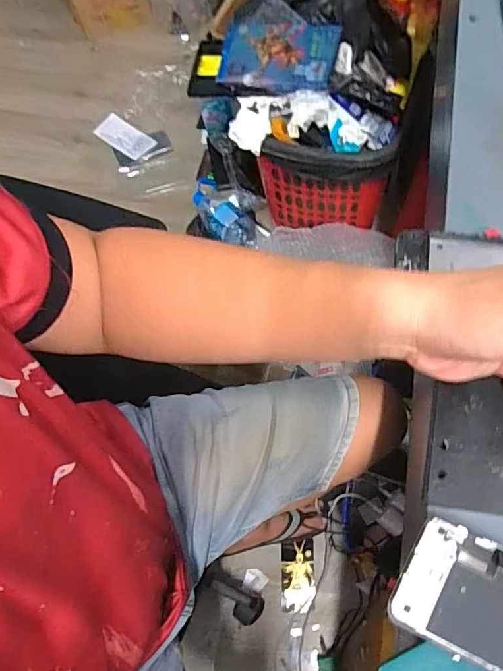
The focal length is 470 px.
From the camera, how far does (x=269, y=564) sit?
0.93 m

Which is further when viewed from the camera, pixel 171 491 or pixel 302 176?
pixel 302 176

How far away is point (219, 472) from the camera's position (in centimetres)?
55.4

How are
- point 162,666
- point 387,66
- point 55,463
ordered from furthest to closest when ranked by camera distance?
point 387,66
point 162,666
point 55,463

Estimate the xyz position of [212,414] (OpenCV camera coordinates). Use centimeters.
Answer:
(-4.3, 10.2, 56.8)

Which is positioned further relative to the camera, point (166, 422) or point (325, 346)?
point (166, 422)

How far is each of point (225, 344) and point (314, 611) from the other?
2.511ft

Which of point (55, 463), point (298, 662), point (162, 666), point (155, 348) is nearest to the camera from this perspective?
point (55, 463)

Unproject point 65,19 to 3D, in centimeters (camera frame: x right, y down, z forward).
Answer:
(-50.1, -84.1, 175.3)

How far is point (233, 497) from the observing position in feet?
1.82

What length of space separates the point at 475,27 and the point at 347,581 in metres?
0.88

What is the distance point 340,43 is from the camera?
97.4cm

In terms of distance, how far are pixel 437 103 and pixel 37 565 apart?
3.085 ft

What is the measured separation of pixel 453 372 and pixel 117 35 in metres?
1.69

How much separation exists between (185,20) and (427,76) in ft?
3.21

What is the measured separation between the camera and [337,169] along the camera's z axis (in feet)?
3.13

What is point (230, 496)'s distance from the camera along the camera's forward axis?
55.6 centimetres

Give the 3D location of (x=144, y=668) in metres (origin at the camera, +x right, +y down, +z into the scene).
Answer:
(-0.120, 0.365, 0.464)

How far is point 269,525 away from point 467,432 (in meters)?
0.67

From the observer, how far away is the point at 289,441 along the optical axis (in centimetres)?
55.7

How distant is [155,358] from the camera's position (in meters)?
0.39

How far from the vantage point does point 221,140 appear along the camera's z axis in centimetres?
128.6

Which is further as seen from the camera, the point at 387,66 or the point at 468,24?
the point at 387,66
